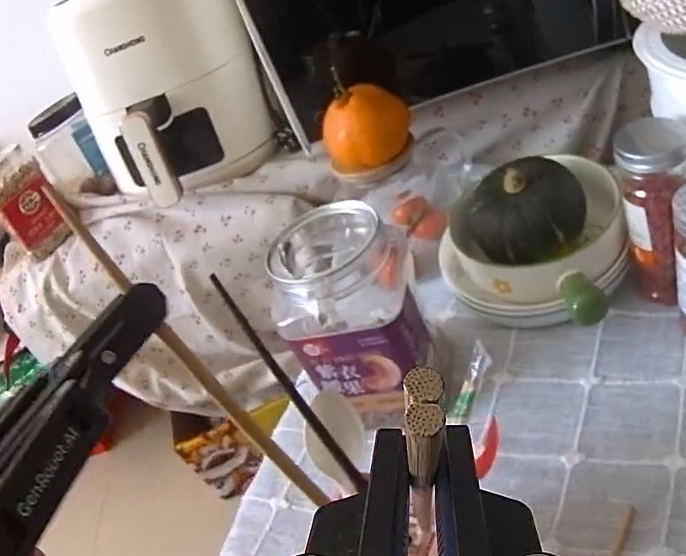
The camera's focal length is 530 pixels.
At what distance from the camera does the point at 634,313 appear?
Approx. 0.479 m.
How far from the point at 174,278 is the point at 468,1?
Approx. 0.473 m.
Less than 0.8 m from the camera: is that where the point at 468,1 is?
Yes.
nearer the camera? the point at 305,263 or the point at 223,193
The point at 305,263.
